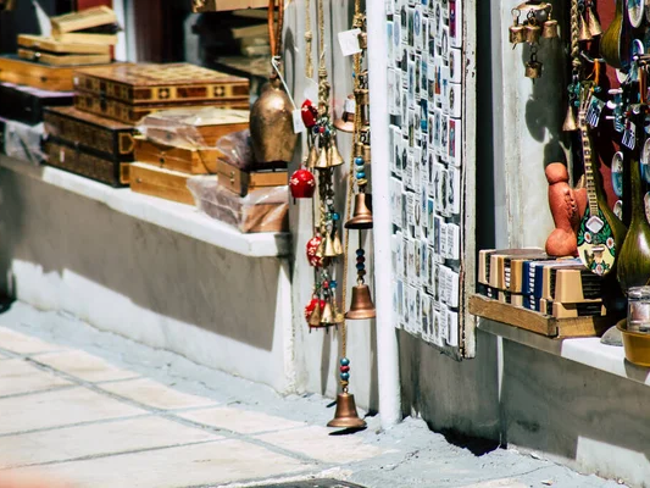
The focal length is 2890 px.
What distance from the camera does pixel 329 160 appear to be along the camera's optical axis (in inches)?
444

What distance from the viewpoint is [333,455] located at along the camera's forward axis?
1065cm

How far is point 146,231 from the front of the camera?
14881 millimetres

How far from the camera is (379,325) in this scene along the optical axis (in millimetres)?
11020

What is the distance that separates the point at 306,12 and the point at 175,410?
73.1 inches

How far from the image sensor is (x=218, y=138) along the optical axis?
14.0 meters

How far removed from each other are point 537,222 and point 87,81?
6.47 metres

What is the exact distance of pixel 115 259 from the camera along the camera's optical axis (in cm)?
1563

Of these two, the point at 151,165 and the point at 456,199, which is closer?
the point at 456,199

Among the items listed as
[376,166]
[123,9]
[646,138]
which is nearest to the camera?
[646,138]

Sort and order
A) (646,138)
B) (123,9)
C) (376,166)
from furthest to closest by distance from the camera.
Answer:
(123,9) > (376,166) > (646,138)

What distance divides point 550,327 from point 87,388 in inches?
183

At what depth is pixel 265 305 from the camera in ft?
42.5

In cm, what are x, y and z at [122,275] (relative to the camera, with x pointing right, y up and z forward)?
(-109, -17, 1553)

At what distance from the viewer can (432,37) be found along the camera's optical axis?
32.7 ft

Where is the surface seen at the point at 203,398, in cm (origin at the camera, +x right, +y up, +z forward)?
(-55, -69, 1291)

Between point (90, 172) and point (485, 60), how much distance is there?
5.94m

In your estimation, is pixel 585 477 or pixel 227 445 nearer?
pixel 585 477

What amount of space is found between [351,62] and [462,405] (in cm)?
161

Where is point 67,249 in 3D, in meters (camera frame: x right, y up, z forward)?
(-1.49, -0.03, 16.71)

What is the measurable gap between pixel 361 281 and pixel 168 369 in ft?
10.4

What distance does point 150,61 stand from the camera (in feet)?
55.3

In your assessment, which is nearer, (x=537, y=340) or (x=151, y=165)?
(x=537, y=340)
